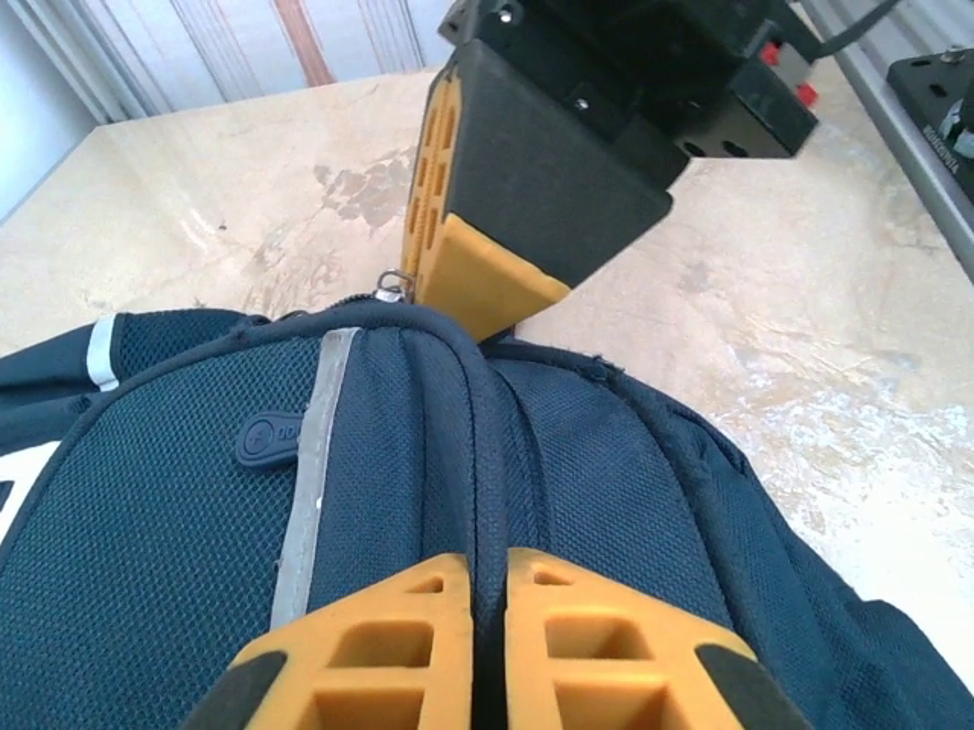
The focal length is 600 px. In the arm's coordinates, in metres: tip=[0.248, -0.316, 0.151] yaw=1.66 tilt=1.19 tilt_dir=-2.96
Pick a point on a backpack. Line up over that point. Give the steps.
Backpack: pixel (183, 502)
Spot straight below the gripper: (493, 586)
Gap right in the image ≈ -0.064 m
Gap up in the image ≈ 0.023 m
Image right, in the arm's axes = (cos(yaw), sin(yaw)) = (cos(1.66), sin(1.66)) = (-0.089, 0.996)
Image up, in the arm's axes = (-sin(yaw), cos(yaw)) = (-0.996, -0.089)
Move = gap right × image right + gap up × image up = -0.064 × (-0.089, 0.996) + 0.023 × (-0.996, -0.089) = (-0.017, -0.066) m
Target = tip + move = (0.248, -0.316) + (-0.017, -0.066) = (0.231, -0.382) m
Length of the move = √((-0.017)² + (-0.066)²) = 0.068 m
Lined up to begin with (within 0.02 m)? 0.068 ≥ 0.02, so no
